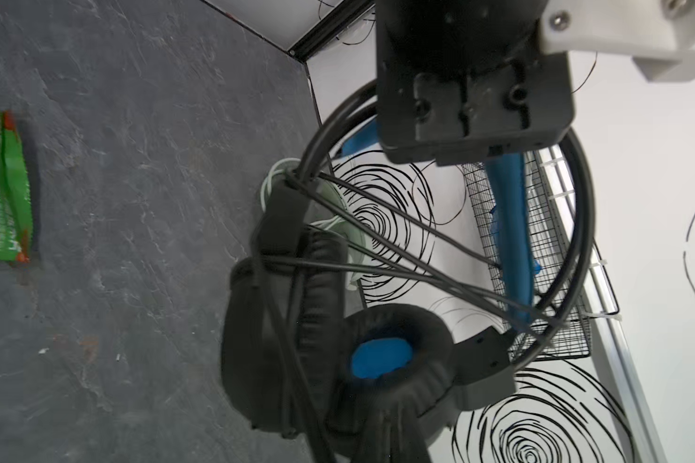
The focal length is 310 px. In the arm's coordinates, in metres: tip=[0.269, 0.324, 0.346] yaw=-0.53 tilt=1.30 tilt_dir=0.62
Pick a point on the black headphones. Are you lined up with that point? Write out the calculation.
Black headphones: pixel (386, 363)
Where the gripper would land if lowered straight down: (27, 455)
Gap right in the picture: about 0.085 m
Gap up in the picture: about 0.041 m
Picture right, in the arm's axes = (cos(yaw), sin(yaw)) = (cos(-0.53), sin(-0.53)) = (0.863, -0.506)
Picture up, in the arm's axes = (-sin(yaw), cos(yaw)) = (0.506, 0.863)
Move = gap right * picture right + gap up * picture up = 0.085 * (0.863, -0.506) + 0.041 * (0.506, 0.863) = (0.094, -0.008) m
Target = tip + move = (0.269, 0.324) + (0.094, -0.008) = (0.363, 0.316) m
Distance to move = sqrt(0.094^2 + (-0.008)^2) = 0.094 m
Lined up (within 0.02 m)? 0.094 >= 0.02, so no
